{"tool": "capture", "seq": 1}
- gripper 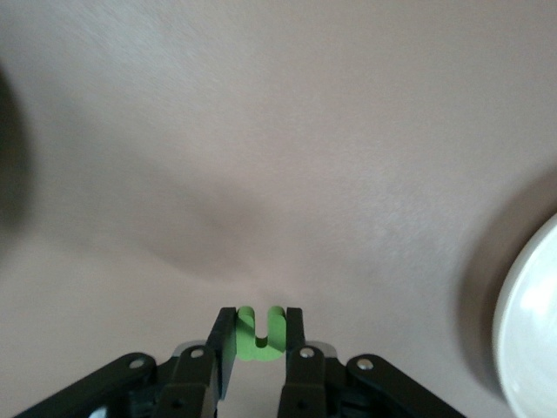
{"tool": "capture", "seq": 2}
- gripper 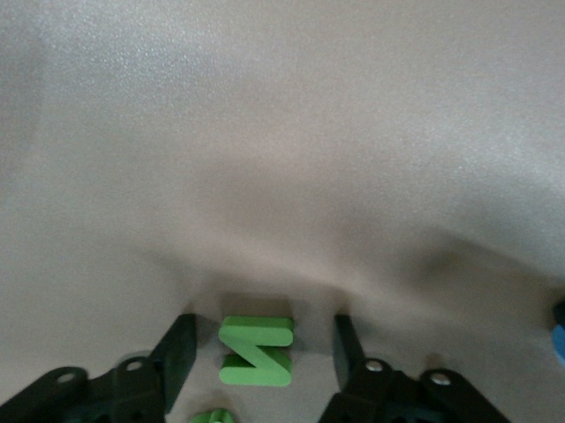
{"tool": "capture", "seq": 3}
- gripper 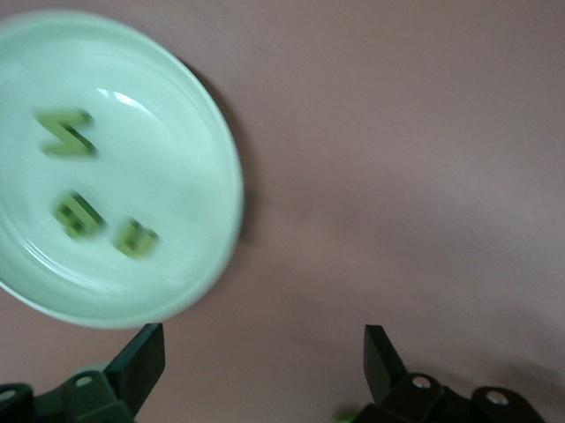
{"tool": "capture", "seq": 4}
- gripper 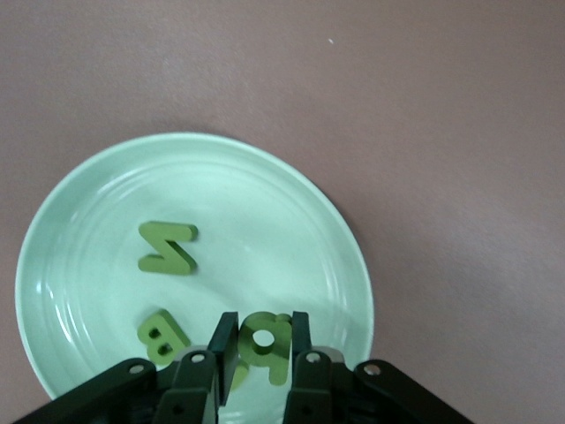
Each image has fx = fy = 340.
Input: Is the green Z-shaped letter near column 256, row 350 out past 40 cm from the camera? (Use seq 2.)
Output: No.
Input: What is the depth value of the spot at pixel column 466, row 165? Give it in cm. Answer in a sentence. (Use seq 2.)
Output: The distance between the lens and the spot at pixel column 466, row 165 is 13.3 cm.
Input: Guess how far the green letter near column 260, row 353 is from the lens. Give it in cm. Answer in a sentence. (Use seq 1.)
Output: The distance between the lens and the green letter near column 260, row 353 is 15.3 cm.
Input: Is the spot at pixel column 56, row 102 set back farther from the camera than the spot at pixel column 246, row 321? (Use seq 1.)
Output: Yes.
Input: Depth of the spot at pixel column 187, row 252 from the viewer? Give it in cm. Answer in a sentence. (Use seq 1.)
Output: Along the camera's viewing axis, the spot at pixel column 187, row 252 is 20.7 cm out.
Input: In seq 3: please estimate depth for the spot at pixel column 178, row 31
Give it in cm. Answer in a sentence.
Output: The camera sees the spot at pixel column 178, row 31 at a depth of 21.7 cm.
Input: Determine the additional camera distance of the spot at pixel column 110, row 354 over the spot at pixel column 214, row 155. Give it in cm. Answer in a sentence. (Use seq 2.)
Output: The extra depth of the spot at pixel column 110, row 354 over the spot at pixel column 214, row 155 is 2.3 cm.
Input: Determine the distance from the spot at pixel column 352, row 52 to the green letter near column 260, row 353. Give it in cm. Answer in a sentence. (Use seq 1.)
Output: The distance separating the spot at pixel column 352, row 52 and the green letter near column 260, row 353 is roughly 16.5 cm.
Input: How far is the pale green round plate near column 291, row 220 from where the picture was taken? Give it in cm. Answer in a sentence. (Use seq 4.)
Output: The distance from the camera to the pale green round plate near column 291, row 220 comes out to 19.6 cm.
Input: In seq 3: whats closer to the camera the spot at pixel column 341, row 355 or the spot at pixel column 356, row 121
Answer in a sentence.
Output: Out of the spot at pixel column 341, row 355 and the spot at pixel column 356, row 121, closest to the camera is the spot at pixel column 356, row 121.
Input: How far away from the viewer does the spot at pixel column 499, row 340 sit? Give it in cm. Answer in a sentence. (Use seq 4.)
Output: The picture puts the spot at pixel column 499, row 340 at a depth of 21.1 cm.
